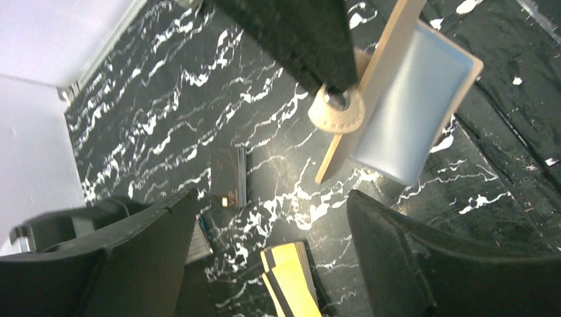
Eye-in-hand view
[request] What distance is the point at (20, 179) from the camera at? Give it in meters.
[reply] about 0.596 meters
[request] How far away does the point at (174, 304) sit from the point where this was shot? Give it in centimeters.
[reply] about 11.8 centimeters
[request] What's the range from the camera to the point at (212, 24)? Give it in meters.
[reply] about 0.470 meters
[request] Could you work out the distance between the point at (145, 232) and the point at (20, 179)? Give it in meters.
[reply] about 0.707 meters
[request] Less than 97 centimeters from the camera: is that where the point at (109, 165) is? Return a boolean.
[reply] true
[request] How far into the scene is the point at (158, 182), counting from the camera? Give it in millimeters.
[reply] about 526 millimeters
